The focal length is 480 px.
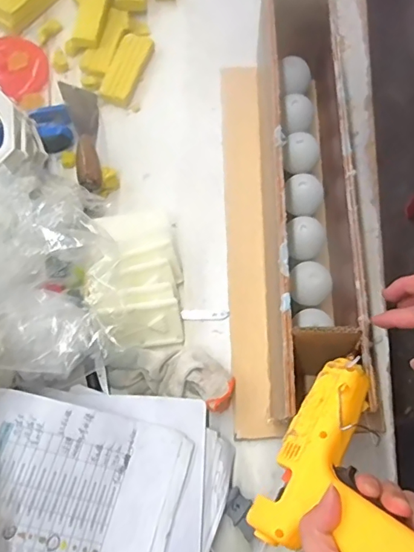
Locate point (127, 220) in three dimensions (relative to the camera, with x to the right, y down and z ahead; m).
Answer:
(-0.103, -0.072, 0.654)

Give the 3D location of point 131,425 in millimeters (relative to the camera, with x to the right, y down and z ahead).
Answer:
(-82, 163, 520)

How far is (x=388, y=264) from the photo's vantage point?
151.5 centimetres

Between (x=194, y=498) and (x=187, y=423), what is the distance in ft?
0.261

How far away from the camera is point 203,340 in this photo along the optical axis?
0.601 meters

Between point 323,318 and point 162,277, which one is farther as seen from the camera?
point 162,277

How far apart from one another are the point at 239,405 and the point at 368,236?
0.287 meters

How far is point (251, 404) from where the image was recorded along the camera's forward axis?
0.565 meters

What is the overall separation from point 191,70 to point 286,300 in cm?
42.8

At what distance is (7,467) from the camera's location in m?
0.475

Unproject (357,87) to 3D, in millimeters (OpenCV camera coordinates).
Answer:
(224, -278, 728)

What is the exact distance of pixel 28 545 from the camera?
17.84 inches

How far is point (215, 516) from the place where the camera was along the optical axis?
495mm

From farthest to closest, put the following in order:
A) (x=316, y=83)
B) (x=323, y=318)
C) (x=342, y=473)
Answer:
(x=316, y=83), (x=323, y=318), (x=342, y=473)

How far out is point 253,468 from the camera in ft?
1.794

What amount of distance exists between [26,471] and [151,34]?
64.1 cm

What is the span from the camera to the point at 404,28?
1769 mm

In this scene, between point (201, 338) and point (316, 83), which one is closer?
point (201, 338)

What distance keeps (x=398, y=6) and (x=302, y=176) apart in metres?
1.596

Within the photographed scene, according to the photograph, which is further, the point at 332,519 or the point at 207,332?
the point at 207,332

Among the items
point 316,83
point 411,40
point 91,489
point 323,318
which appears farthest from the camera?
point 411,40

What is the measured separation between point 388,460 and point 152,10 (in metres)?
0.734

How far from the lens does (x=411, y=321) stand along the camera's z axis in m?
0.385
